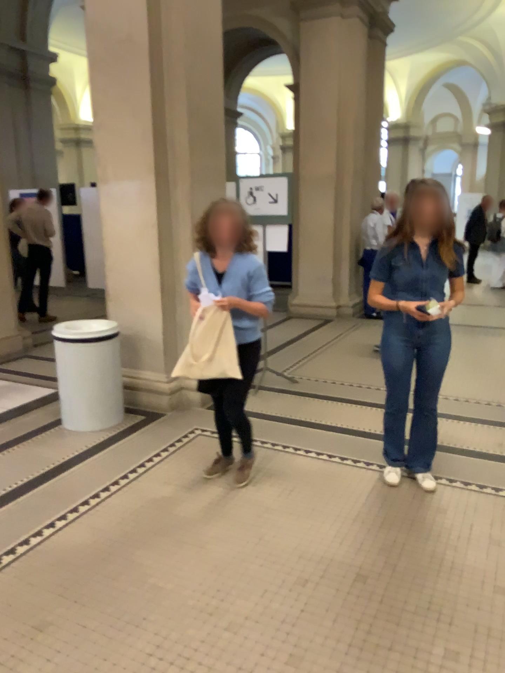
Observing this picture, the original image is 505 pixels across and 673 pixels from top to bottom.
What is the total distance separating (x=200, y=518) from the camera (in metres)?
2.80

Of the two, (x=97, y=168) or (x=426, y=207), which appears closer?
(x=426, y=207)

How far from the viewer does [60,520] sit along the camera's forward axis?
9.14 ft

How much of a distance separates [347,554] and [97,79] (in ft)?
11.9

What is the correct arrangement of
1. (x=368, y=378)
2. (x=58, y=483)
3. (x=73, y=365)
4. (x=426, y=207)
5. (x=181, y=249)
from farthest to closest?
(x=368, y=378)
(x=181, y=249)
(x=73, y=365)
(x=58, y=483)
(x=426, y=207)

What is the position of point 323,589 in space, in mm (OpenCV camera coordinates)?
(287, 1043, 2271)

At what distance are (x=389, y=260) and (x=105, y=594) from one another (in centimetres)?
207

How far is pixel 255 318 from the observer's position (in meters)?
2.89

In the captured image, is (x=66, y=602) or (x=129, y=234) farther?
(x=129, y=234)

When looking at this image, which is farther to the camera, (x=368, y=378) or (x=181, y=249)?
(x=368, y=378)

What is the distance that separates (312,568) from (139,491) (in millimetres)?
1123

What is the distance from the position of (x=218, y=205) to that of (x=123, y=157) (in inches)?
64.1

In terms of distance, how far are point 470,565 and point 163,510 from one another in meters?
1.49

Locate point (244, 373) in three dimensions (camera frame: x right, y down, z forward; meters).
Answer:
(-0.05, 0.21, 2.99)

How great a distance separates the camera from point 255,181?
4633mm

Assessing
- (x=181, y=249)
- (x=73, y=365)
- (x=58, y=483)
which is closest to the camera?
(x=58, y=483)

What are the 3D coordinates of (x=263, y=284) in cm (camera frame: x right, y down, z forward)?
(5, -26, 289)

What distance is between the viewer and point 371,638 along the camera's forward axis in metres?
2.00

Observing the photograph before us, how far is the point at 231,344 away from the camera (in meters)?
2.88

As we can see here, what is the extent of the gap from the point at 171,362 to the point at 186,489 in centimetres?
135

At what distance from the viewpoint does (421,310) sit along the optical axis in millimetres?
2850

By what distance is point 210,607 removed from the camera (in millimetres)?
2176

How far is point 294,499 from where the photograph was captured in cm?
297
